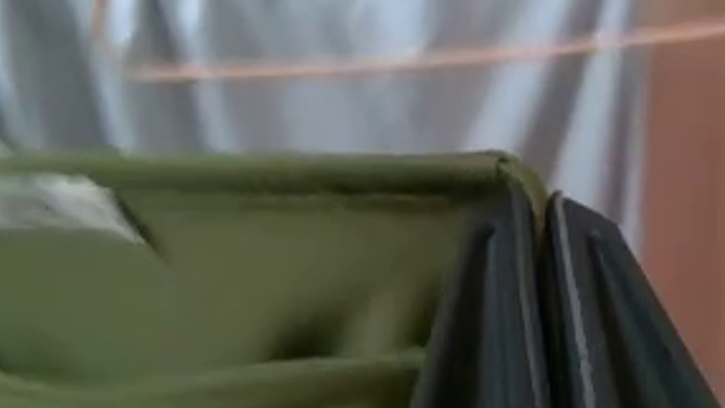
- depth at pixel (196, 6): 18.9 in
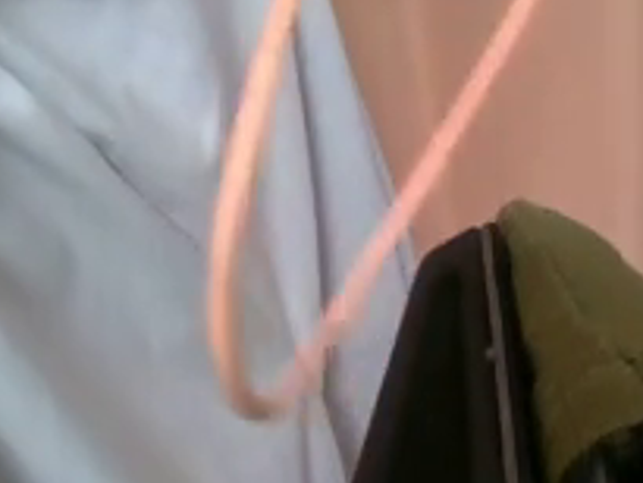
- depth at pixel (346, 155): 17.6 in
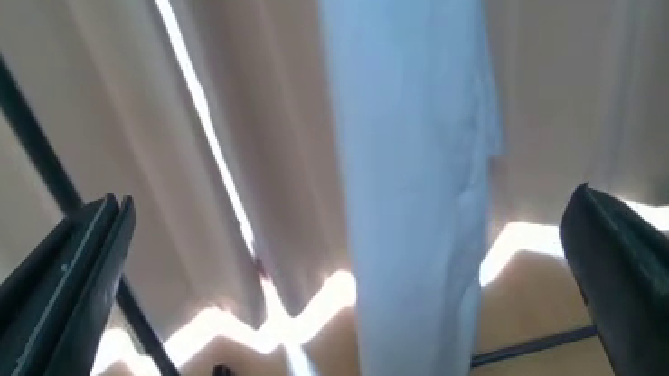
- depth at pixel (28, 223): 34.2 in
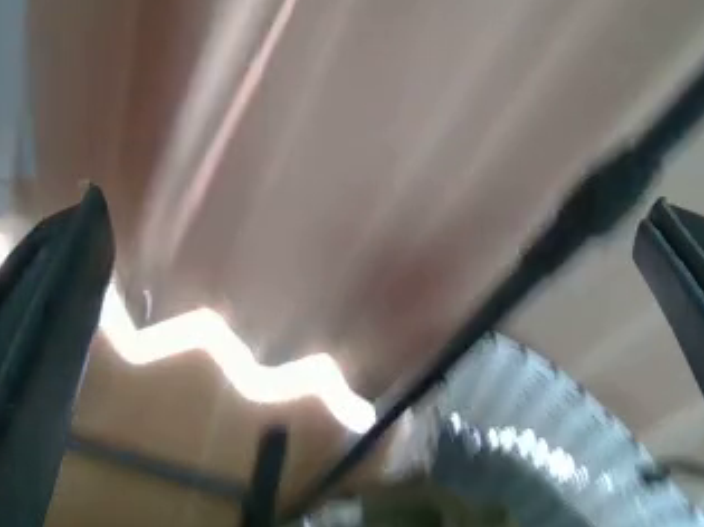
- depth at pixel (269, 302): 42.7 in
